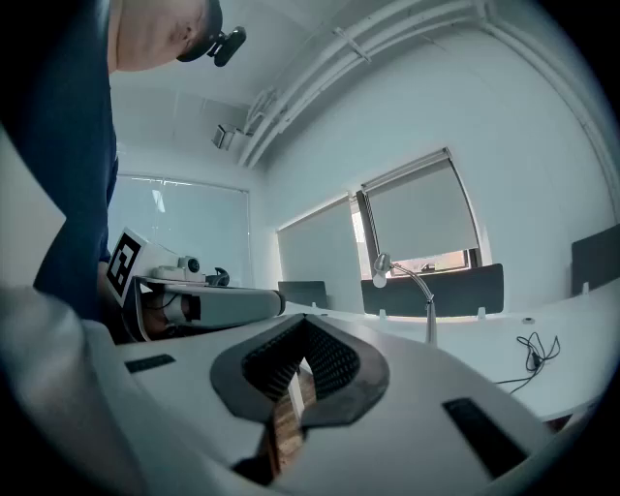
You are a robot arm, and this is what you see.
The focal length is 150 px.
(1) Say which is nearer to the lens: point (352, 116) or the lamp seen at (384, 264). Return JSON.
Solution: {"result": "lamp seen at (384, 264)"}
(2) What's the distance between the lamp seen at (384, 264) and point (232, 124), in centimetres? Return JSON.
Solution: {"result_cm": 266.9}
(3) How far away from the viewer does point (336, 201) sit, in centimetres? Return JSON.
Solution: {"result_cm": 135.2}
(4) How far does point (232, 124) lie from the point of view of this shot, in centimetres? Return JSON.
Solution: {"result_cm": 168.0}
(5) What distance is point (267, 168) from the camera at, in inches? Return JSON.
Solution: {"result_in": 85.6}
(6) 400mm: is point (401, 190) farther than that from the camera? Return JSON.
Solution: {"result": true}
